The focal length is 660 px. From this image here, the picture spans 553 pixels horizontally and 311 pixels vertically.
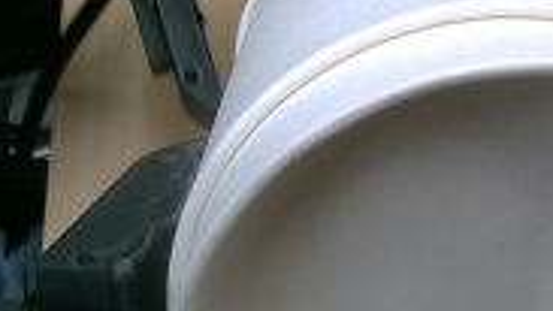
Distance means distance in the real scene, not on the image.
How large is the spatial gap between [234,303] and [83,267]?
17 mm

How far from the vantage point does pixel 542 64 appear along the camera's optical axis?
0.050 metres

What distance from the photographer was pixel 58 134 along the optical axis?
15.42 inches

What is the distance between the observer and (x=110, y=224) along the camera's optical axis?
0.261 feet

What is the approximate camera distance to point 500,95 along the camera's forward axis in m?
0.054

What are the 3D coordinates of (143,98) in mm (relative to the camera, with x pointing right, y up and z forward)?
(-73, 33, 393)

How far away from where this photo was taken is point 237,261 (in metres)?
0.063

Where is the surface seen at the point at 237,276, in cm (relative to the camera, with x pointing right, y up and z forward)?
(-0.3, -1.1, 6.4)

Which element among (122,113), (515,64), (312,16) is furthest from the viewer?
(122,113)

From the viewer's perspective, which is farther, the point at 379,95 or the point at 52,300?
the point at 52,300

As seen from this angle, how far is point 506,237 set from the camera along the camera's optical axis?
2.34 inches

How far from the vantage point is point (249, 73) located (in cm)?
7.3

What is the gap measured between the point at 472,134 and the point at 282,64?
0.020m

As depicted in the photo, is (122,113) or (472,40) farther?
(122,113)

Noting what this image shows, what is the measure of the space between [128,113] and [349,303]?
1.103 ft

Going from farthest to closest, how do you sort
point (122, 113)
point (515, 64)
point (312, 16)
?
point (122, 113) → point (312, 16) → point (515, 64)

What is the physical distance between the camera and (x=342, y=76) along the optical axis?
57mm

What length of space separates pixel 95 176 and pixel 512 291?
318 mm

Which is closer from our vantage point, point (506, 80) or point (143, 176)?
point (506, 80)

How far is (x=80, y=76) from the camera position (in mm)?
425

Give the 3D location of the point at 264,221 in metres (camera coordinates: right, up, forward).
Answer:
(-0.001, -0.006, 0.062)

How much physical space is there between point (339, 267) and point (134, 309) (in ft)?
0.080
